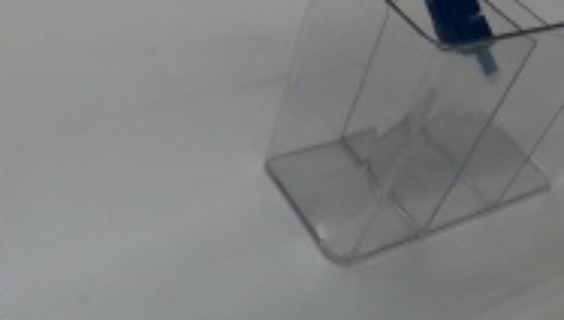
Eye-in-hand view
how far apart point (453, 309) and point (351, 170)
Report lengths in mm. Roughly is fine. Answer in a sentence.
It comes to 68 mm.
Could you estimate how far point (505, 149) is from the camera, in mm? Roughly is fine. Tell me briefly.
Around 243 mm.
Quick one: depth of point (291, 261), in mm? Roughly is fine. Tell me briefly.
244 mm or so.
